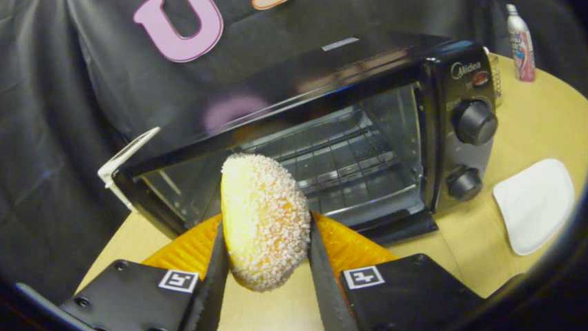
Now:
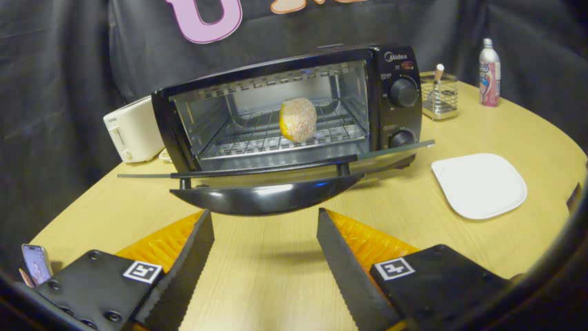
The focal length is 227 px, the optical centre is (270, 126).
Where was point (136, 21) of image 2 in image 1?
[111, 50]
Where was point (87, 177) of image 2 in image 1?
[108, 225]
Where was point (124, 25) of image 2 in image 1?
[99, 58]
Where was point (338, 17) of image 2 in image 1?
[334, 1]
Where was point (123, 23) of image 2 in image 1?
[98, 56]
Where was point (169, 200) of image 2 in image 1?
hidden
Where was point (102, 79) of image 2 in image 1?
[93, 121]
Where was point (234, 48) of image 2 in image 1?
[223, 60]
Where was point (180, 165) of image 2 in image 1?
hidden
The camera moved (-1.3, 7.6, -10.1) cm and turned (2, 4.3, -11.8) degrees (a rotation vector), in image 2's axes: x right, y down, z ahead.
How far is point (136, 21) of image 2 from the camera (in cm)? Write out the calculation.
Match in image 1: (111, 50)
Lens distortion: too large to triangulate
Estimated depth ~ 73.1 cm
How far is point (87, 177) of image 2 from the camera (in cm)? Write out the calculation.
Match in image 1: (108, 225)
Lens distortion: too large to triangulate
Estimated depth ~ 66.5 cm
